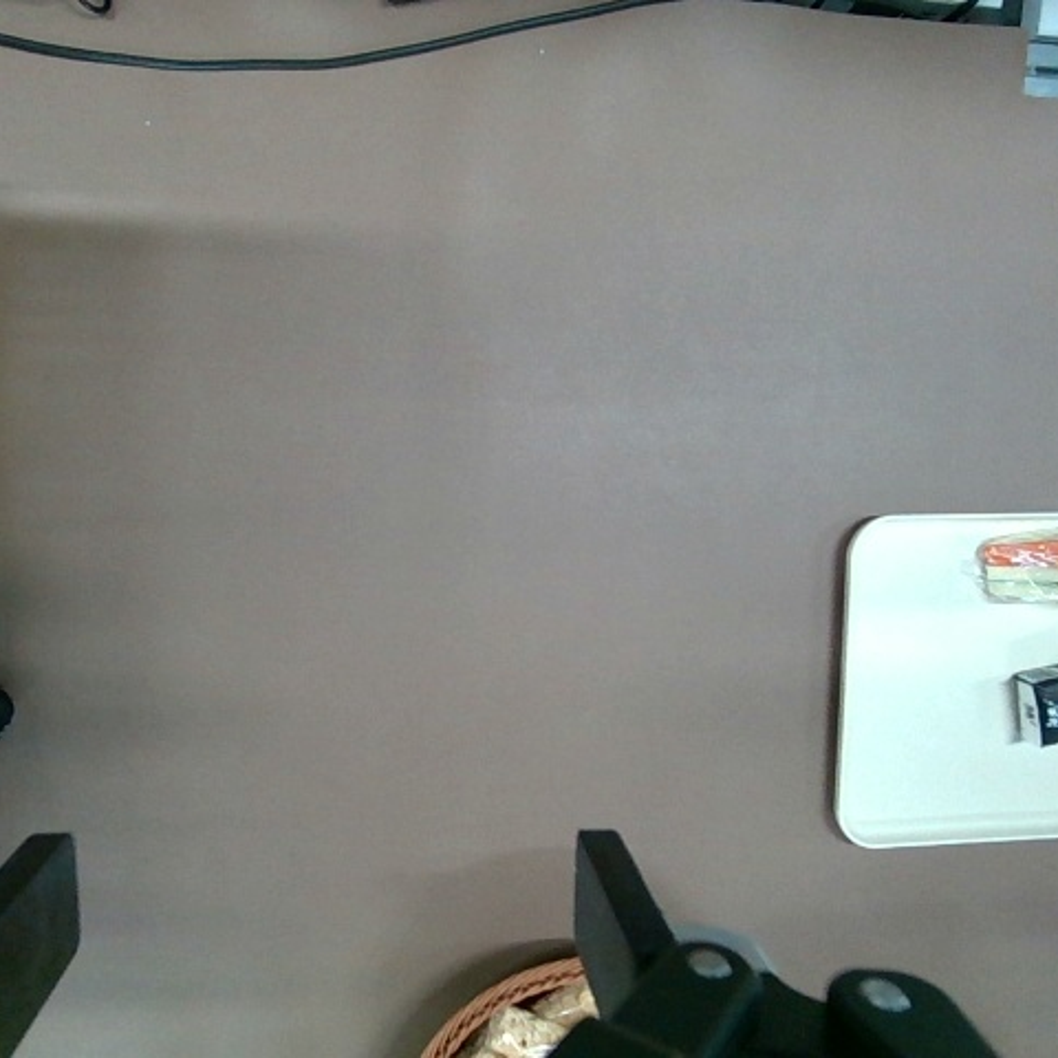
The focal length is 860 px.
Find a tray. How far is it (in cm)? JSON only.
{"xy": [937, 770], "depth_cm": 66.0}
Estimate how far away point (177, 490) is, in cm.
57.5
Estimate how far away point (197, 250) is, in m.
0.560
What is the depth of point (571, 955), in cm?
64.3
